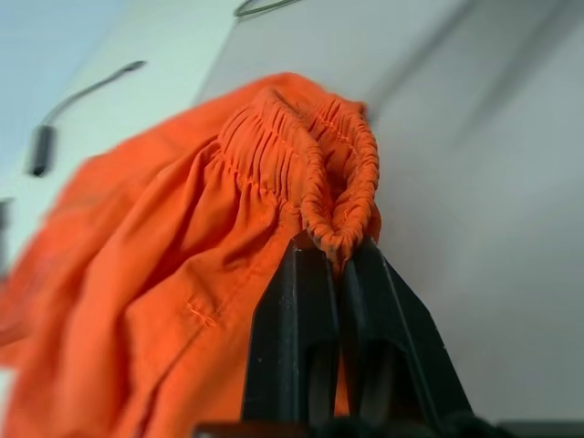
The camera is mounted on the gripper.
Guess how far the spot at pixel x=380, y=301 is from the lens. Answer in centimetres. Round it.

Roughly 7 cm from the viewpoint.

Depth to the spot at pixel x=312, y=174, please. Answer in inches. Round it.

4 in, roughly.

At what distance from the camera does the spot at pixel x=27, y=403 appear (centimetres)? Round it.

It's roughly 19 cm from the lens.

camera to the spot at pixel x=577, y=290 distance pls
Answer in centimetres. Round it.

It's roughly 15 cm from the lens.

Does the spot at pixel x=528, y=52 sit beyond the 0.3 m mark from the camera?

No.

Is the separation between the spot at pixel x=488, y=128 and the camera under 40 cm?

Yes.

